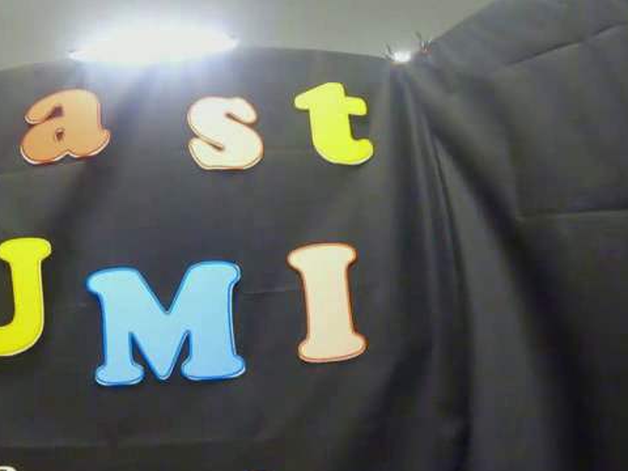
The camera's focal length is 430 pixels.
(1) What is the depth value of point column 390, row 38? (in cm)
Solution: Looks like 318.9 centimetres.
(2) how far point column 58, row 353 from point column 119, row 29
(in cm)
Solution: approx 284.3 centimetres
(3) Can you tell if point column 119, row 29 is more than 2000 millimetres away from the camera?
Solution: Yes
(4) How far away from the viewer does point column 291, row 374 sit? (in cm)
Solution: Around 91.7 centimetres.
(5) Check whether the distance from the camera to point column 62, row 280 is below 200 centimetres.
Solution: Yes
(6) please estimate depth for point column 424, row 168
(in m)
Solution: It's about 1.160 metres away.
